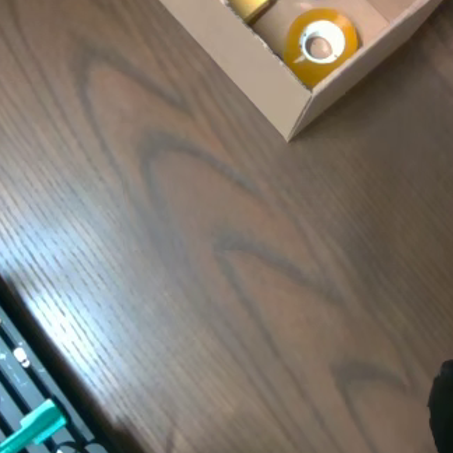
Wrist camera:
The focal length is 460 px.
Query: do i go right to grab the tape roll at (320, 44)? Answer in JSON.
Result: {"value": true}
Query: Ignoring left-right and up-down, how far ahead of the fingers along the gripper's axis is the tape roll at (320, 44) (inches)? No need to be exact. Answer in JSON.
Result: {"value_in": 12}
